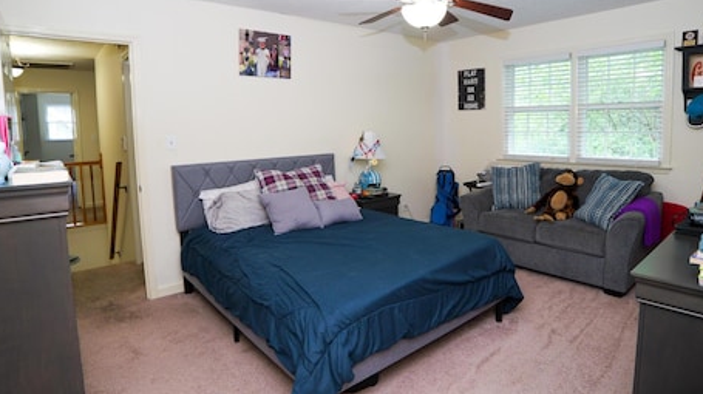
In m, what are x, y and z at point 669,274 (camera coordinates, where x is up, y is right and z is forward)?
(-0.28, 1.15, 1.43)

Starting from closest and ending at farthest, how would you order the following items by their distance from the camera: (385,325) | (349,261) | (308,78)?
1. (385,325)
2. (349,261)
3. (308,78)

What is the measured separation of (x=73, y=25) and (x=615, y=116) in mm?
4733

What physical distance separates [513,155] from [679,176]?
64.7 inches

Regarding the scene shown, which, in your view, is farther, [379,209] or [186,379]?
[379,209]

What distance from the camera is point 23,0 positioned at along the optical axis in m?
2.97

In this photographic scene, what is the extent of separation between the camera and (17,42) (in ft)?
16.4

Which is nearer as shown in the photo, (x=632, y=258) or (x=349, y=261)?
(x=349, y=261)

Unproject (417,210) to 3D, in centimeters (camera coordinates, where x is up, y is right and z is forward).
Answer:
(-17, 89, 545)

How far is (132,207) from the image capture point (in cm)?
446

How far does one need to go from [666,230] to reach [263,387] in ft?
11.8

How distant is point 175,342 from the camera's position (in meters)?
2.96

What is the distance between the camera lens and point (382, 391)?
231 cm

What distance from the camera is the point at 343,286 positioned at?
2195 mm

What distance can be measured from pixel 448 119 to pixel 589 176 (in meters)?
1.95

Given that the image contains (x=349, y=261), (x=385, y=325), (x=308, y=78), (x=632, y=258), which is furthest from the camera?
(x=308, y=78)

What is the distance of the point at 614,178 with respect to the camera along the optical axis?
12.0 ft

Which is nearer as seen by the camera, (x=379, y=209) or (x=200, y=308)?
(x=200, y=308)

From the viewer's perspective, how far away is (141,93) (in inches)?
135

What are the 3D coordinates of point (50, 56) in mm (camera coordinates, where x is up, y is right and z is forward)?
(1980, -4151, 6075)

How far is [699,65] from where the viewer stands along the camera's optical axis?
3.26m

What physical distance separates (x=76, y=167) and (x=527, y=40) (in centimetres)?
639

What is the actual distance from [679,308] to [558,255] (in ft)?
7.53
